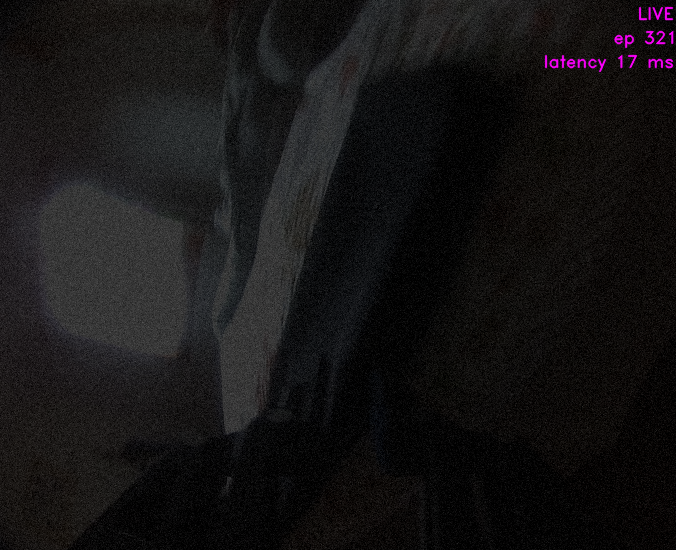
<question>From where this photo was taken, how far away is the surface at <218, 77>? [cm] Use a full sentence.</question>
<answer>From where the picture was taken, the surface at <218, 77> is about 170.7 cm away.</answer>
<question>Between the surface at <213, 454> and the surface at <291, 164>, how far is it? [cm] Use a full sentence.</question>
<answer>The distance separating the surface at <291, 164> and the surface at <213, 454> is roughly 50.6 cm.</answer>
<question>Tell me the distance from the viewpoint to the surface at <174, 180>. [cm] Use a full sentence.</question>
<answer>The surface at <174, 180> appears at a camera distance of 181.0 cm.</answer>
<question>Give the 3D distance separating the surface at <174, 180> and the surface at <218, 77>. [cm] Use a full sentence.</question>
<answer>The vector from the surface at <174, 180> to the surface at <218, 77> has a length of 93.4 cm.</answer>
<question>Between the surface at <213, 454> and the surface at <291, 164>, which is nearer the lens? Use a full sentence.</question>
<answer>Comparing the surface at <291, 164> with the surface at <213, 454>, the nearer to the camera is the surface at <213, 454>.</answer>
